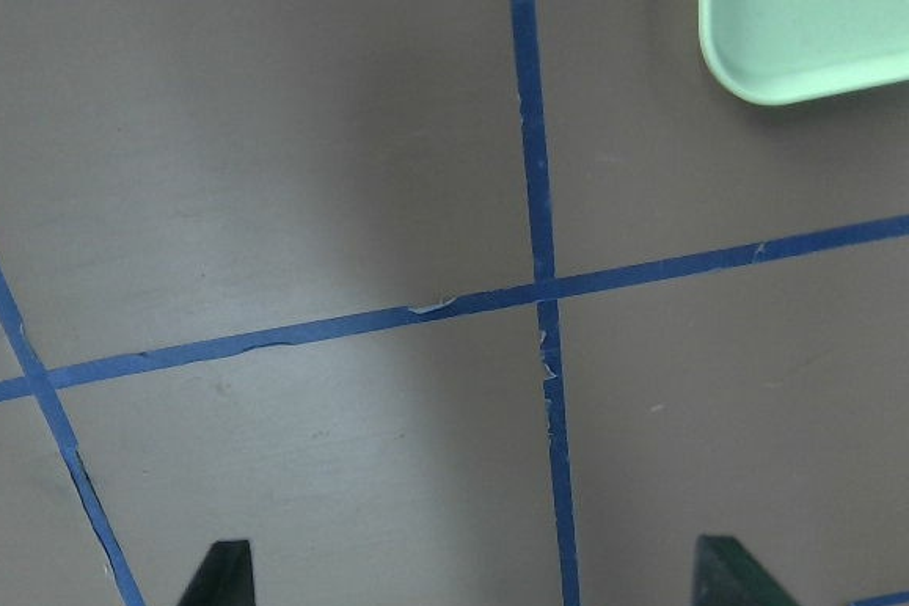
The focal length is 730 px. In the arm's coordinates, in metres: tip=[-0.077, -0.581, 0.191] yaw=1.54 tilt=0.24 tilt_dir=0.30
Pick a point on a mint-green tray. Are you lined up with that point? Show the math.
Mint-green tray: at (774, 51)
Spot straight below the gripper: (419, 281)
Gap right in the image ~ 0.149 m
Gap up in the image ~ 0.094 m
Image right, in the arm's axes = (cos(yaw), sin(yaw)) = (cos(1.54), sin(1.54)) = (0.031, 1.000)
Image up, in the arm's axes = (-sin(yaw), cos(yaw)) = (-1.000, 0.031)
Move = gap right * image right + gap up * image up = 0.149 * (0.031, 1.000) + 0.094 * (-1.000, 0.031) = (-0.089, 0.152) m
New position = tip + move = (-0.077, -0.581) + (-0.089, 0.152) = (-0.166, -0.429) m
Distance to move = sqrt((-0.089)**2 + 0.152**2) = 0.176 m
Lined up (within 0.02 m)? 0.176 >= 0.02, so no
